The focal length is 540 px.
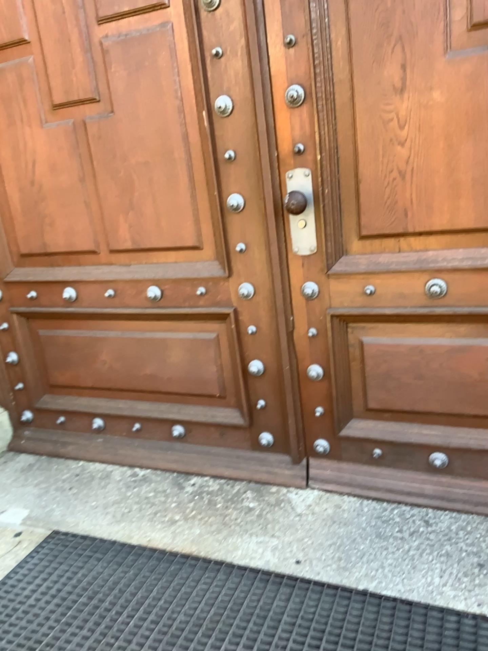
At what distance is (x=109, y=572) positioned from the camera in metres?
1.71

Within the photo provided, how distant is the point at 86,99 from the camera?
6.32ft

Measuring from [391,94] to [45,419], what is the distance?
1.98 m

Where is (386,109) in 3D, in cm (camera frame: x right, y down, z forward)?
(41, -60, 157)

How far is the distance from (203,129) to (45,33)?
0.69 meters

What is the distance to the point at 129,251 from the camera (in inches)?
81.3

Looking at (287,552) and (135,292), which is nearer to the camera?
(287,552)

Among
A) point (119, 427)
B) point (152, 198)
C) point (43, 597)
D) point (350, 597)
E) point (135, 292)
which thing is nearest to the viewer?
point (350, 597)

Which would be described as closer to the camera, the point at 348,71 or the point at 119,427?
the point at 348,71

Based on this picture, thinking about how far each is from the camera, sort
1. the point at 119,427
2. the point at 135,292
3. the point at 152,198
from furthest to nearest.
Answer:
the point at 119,427 > the point at 135,292 > the point at 152,198

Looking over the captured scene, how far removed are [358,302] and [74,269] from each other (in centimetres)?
115

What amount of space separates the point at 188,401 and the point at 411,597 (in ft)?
3.45

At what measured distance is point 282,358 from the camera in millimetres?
1916

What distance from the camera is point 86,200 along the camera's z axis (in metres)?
2.06

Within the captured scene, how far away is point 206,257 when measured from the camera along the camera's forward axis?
1949 mm

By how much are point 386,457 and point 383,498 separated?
0.14m

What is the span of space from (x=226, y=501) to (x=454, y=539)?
78 centimetres

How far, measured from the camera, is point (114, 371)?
7.42ft

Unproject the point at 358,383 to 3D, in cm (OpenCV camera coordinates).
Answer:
(40, 23, 188)

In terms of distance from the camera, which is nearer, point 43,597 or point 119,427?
point 43,597

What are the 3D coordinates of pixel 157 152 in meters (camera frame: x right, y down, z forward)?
(-0.30, -0.58, 1.89)

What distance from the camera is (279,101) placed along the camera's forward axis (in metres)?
1.66

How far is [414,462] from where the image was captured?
1.85 metres
